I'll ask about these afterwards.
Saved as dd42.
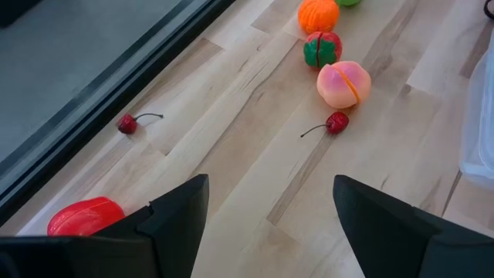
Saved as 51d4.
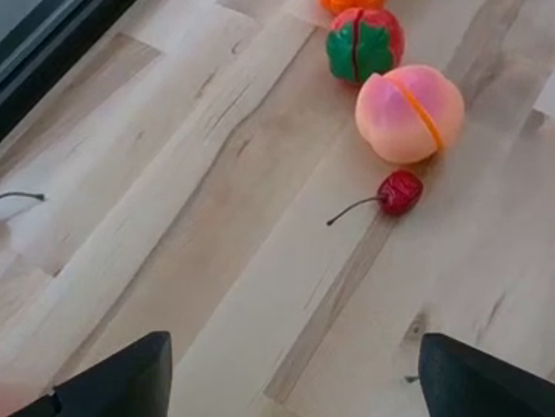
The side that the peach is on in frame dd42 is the right.
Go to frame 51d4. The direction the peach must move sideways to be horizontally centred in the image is left.
